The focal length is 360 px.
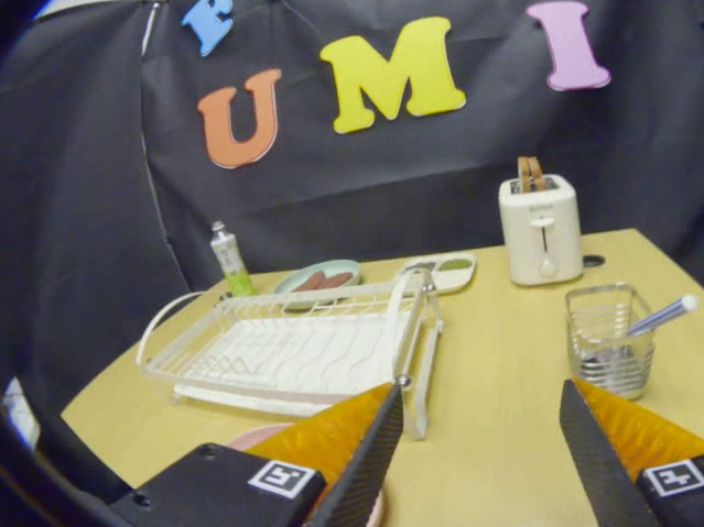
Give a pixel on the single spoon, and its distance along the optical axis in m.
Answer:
(664, 315), 0.180 m

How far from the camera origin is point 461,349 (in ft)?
1.399

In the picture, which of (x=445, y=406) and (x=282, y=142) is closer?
(x=445, y=406)

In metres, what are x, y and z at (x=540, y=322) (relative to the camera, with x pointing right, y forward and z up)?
(0.245, 0.420, -0.095)

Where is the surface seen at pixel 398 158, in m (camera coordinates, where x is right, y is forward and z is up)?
(0.104, 0.855, 0.299)

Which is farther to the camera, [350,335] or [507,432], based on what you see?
[350,335]

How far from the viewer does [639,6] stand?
43.1 centimetres

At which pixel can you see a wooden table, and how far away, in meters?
(486, 461), 0.238 meters

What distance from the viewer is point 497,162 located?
0.770 metres

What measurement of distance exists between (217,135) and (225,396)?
903mm

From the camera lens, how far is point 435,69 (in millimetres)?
736

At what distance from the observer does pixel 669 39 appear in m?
0.432

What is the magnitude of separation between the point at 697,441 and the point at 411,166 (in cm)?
86.9

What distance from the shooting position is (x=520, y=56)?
64.5 centimetres

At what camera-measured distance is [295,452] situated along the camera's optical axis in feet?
0.327

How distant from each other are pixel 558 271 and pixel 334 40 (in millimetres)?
869

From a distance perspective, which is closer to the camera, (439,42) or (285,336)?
(285,336)

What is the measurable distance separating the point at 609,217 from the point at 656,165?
0.208 meters

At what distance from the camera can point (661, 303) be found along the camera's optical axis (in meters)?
0.340
